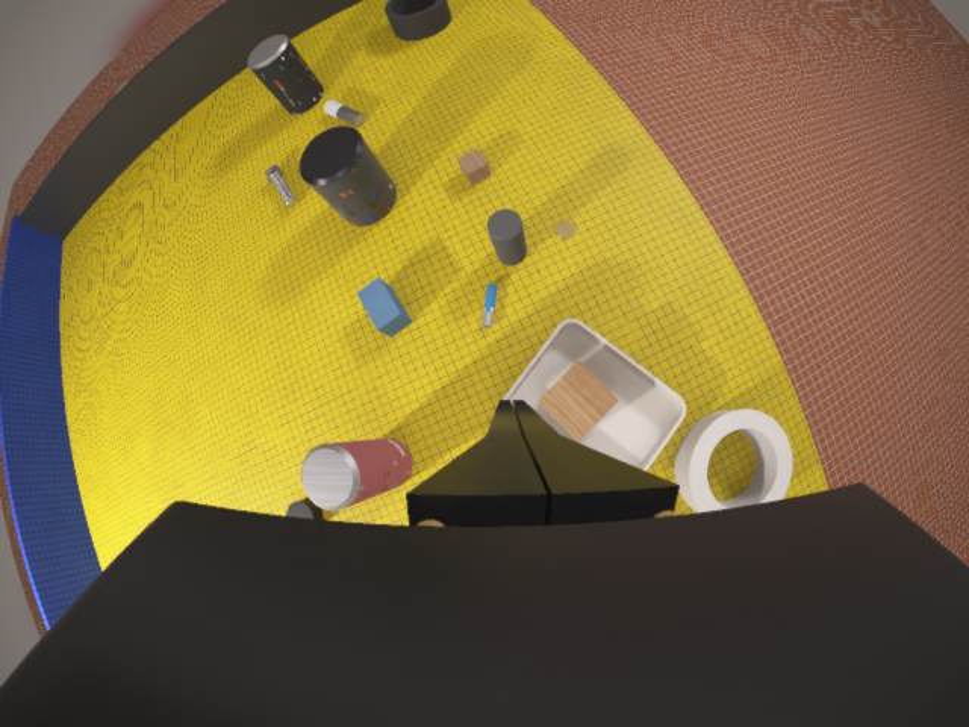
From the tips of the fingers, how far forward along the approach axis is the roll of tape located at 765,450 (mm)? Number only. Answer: 179
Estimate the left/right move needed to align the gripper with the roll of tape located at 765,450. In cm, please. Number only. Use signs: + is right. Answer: +26.6
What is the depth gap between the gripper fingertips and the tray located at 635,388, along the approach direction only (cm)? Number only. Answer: 24.5
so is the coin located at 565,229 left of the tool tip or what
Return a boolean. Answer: False
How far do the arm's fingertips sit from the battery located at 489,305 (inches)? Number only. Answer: 11.6
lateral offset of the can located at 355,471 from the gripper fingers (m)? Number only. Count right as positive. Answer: -0.104
